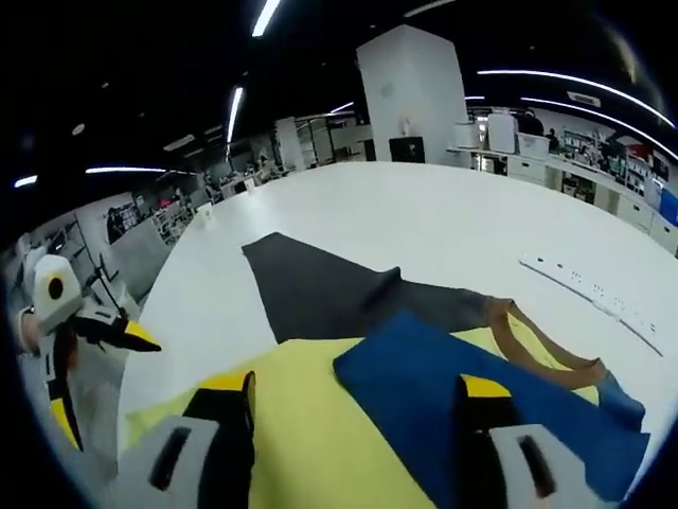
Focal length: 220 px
Between the spot at pixel <407, 141> and the blue cloth at <424, 387>, the distance is 257.4 cm.
Comparing how far the spot at pixel <274, 309> and the spot at pixel <399, 150> are from the camera, the nearer is the spot at pixel <274, 309>.
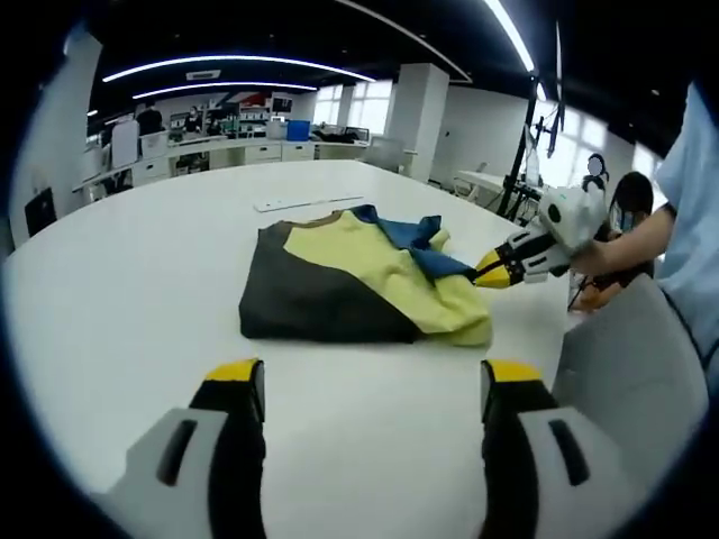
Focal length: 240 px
Between the thin white strip at <303, 202> and the spot at pixel <401, 78>, the distance is 473.7 cm.
Comparing how far the garment at <338, 281> and the thin white strip at <303, 202> are from the camera, the nearer is the garment.
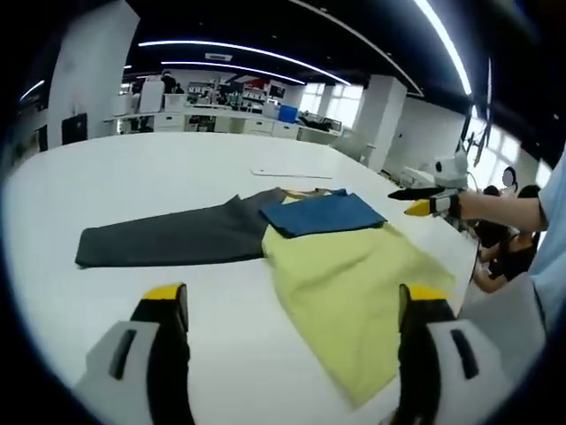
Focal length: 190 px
Between the garment at <354, 274> and the grey template at <168, 243>, the distance is 29.0 cm.
Comparing how far the garment at <354, 274> and the spot at pixel <369, 98> are from the camera, the nearer is the garment at <354, 274>.
